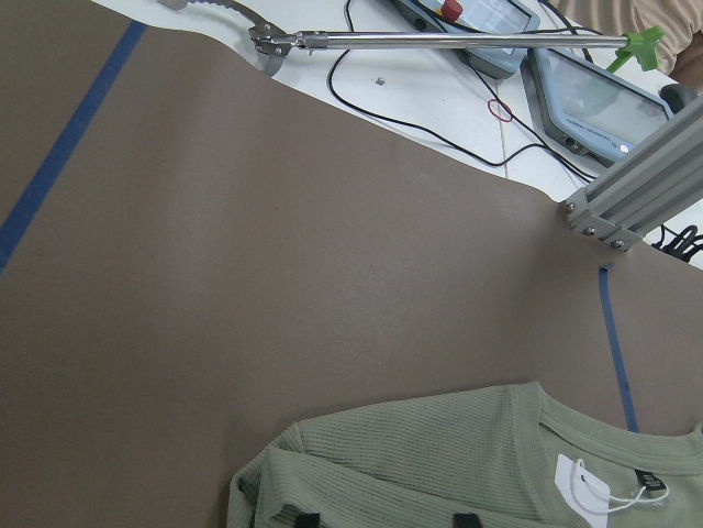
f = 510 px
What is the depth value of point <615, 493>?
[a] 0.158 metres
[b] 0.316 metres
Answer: b
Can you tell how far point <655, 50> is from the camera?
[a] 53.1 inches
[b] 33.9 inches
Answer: b
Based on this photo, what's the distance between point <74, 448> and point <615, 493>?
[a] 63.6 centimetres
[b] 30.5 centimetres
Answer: b
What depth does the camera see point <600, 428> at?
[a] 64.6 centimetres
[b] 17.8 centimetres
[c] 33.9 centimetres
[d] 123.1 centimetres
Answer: c
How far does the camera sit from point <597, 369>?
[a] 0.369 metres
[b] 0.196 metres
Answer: a
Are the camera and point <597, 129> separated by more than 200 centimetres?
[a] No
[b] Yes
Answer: a
